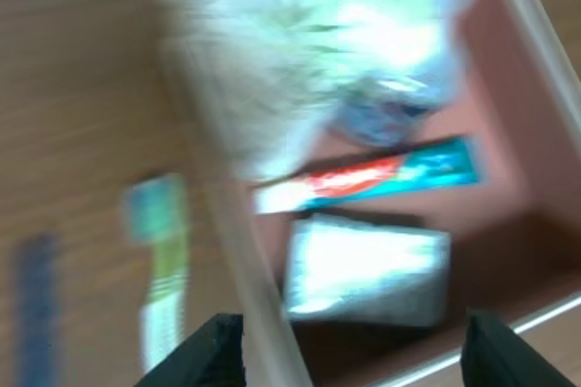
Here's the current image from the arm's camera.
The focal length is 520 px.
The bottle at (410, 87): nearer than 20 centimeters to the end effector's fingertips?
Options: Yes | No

Yes

